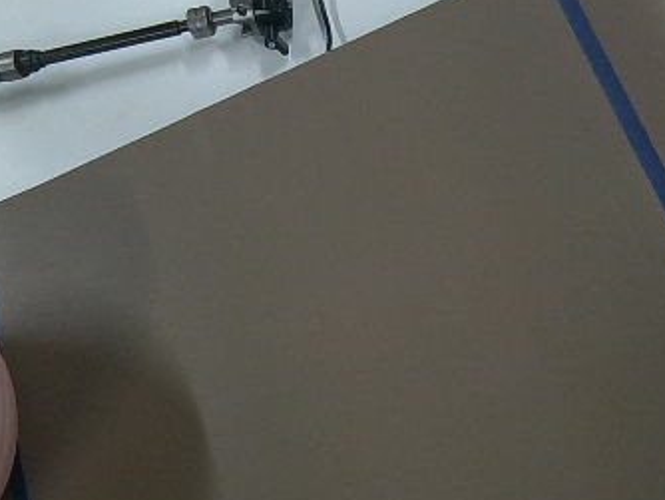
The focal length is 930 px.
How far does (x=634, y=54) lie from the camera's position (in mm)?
515

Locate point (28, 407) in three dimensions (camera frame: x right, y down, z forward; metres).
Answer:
(-0.181, 0.094, 0.556)

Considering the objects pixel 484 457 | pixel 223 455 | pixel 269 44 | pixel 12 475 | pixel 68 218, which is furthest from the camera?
pixel 269 44

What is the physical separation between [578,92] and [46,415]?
0.36 m

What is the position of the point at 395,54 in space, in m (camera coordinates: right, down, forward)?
(0.038, -0.116, 0.562)

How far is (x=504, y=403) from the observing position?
1.549 feet

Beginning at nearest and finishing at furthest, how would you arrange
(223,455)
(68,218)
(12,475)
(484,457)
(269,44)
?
(484,457)
(223,455)
(12,475)
(68,218)
(269,44)

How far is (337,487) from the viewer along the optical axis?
0.48 m

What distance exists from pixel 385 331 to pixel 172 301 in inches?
5.22

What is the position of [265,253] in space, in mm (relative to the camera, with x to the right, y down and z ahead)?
(-39, 3, 543)

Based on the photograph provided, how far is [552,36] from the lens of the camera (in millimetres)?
534

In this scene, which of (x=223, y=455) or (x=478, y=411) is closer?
(x=478, y=411)

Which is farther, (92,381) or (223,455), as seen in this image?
(92,381)

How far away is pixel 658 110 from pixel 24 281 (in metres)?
0.39

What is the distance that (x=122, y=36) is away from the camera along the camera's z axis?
2.408 ft

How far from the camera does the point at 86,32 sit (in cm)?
76.9

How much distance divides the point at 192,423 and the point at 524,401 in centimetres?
18.7

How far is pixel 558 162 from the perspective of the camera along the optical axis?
508 mm

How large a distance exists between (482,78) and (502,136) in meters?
0.04

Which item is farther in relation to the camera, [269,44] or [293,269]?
[269,44]

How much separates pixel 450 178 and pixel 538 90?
7.0cm

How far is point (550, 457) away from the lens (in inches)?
17.96

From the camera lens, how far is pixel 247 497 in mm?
497
